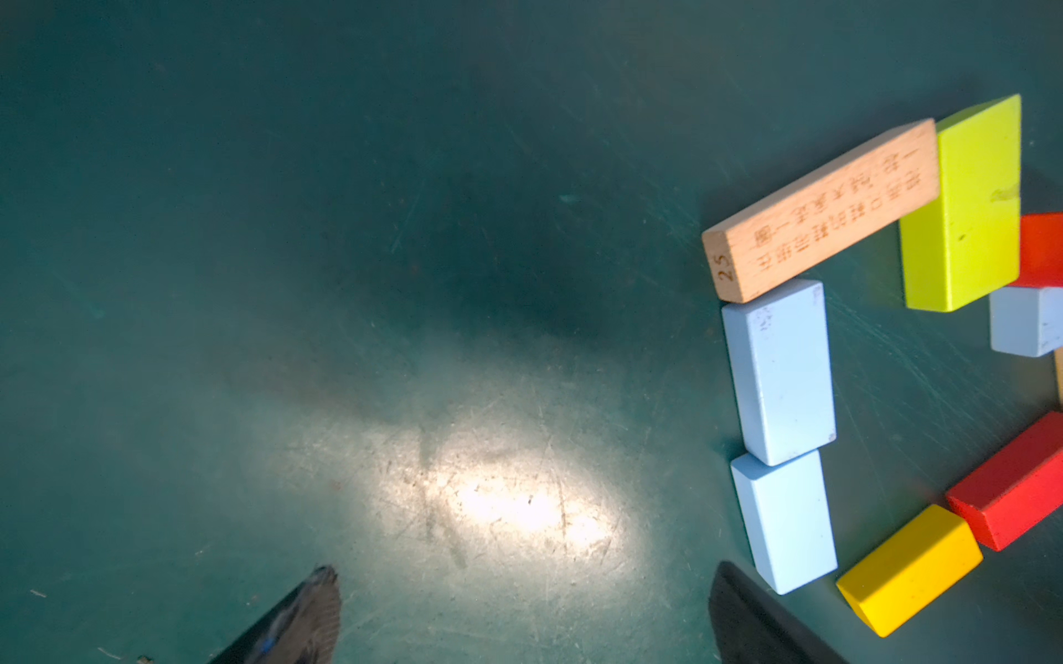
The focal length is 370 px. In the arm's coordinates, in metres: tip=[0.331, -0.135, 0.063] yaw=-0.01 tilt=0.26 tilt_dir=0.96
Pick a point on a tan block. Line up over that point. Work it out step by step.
Tan block: pixel (880, 181)
Spot straight below the gripper: (509, 453)
Error right in the image ≈ 0.120 m
Error up in the image ≈ 0.090 m
Image right, in the arm's axes = (cos(yaw), sin(yaw)) = (cos(-0.01), sin(-0.01)) = (1.000, -0.010)
Image up, in the arm's axes = (-sin(yaw), cos(yaw)) = (0.010, 1.000)
Move = error right × image right + error up × image up = 0.120 × (1.000, -0.010) + 0.090 × (0.010, 1.000) = (0.121, 0.089) m
Goal = tip + move = (0.331, -0.135) + (0.121, 0.089) = (0.452, -0.046) m
Distance to move = √(0.121² + 0.089²) = 0.150 m
Lined up before moving (within 0.02 m)? 0.150 ≥ 0.02, so no
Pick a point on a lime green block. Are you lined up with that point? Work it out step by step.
Lime green block: pixel (961, 233)
Spot straight below the gripper: (509, 453)
Error right in the image ≈ 0.155 m
Error up in the image ≈ 0.075 m
Image right, in the arm's axes = (cos(yaw), sin(yaw)) = (cos(-0.01), sin(-0.01)) = (1.000, -0.010)
Image up, in the arm's axes = (-sin(yaw), cos(yaw)) = (0.010, 1.000)
Move = error right × image right + error up × image up = 0.155 × (1.000, -0.010) + 0.075 × (0.010, 1.000) = (0.156, 0.073) m
Goal = tip + move = (0.331, -0.135) + (0.156, 0.073) = (0.487, -0.062) m
Distance to move = √(0.156² + 0.073²) = 0.172 m
Lined up (within 0.02 m)? 0.172 ≥ 0.02, so no
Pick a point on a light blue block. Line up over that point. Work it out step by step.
Light blue block: pixel (777, 328)
Spot straight below the gripper: (509, 453)
Error right in the image ≈ 0.092 m
Error up in the image ≈ 0.045 m
Image right, in the arm's axes = (cos(yaw), sin(yaw)) = (cos(-0.01), sin(-0.01)) = (1.000, -0.010)
Image up, in the arm's axes = (-sin(yaw), cos(yaw)) = (0.010, 1.000)
Move = error right × image right + error up × image up = 0.092 × (1.000, -0.010) + 0.045 × (0.010, 1.000) = (0.092, 0.044) m
Goal = tip + move = (0.331, -0.135) + (0.092, 0.044) = (0.423, -0.091) m
Distance to move = √(0.092² + 0.044²) = 0.102 m
Lined up before moving (within 0.02 m)? 0.102 ≥ 0.02, so no
